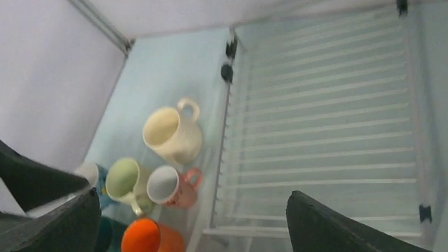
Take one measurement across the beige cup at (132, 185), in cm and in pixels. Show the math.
Actual size ~ 8.1 cm
Edge pixels: (122, 202), (145, 167)
Size in the image = sqrt((145 - 122)**2 + (202 - 167)**2) = 42 px
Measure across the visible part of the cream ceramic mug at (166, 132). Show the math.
Actual size ~ 12.1 cm
Edge pixels: (142, 135), (200, 129)
Size in the image = sqrt((200 - 142)**2 + (135 - 129)**2) = 58 px
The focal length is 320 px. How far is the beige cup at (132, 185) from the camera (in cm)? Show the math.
Depth = focal length * actual size / size in the image = 320 * 8.1 / 42 = 61.7 cm
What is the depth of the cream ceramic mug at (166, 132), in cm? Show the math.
Depth = focal length * actual size / size in the image = 320 * 12.1 / 58 = 66.8 cm
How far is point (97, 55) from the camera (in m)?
0.952
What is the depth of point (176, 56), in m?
0.841
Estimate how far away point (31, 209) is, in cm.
35.4
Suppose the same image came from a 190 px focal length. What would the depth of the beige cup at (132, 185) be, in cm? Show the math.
Depth = focal length * actual size / size in the image = 190 * 8.1 / 42 = 36.6 cm
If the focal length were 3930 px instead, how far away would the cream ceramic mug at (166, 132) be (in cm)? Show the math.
Depth = focal length * actual size / size in the image = 3930 * 12.1 / 58 = 819.9 cm
